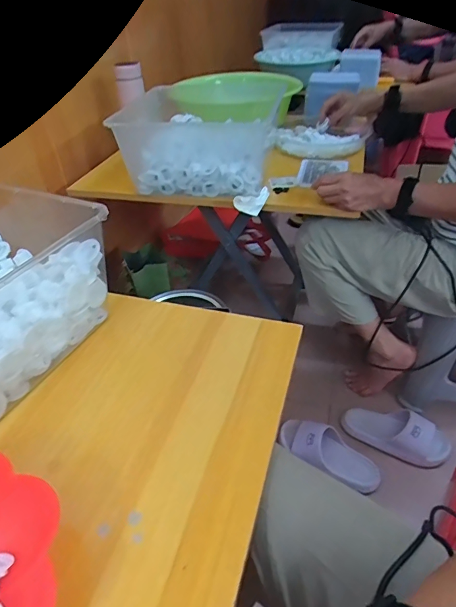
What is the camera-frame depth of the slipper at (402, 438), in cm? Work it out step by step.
Opposite edges: (348, 410), (448, 457)
Real size across the view ≈ 24.7 cm
Apparent size = √((448 - 348)² + (457 - 410)²) = 110 px
Focal length ≈ 410 px
Distance = focal length · real size / apparent size = 410 · 24.7 / 110 = 92.1 cm
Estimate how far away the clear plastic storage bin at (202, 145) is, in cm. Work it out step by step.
Opposite edges: (103, 122), (275, 120)
Real size across the view ≈ 35.3 cm
Apparent size = √((275 - 103)² + (122 - 120)²) = 172 px
Distance = focal length · real size / apparent size = 410 · 35.3 / 172 = 84.1 cm
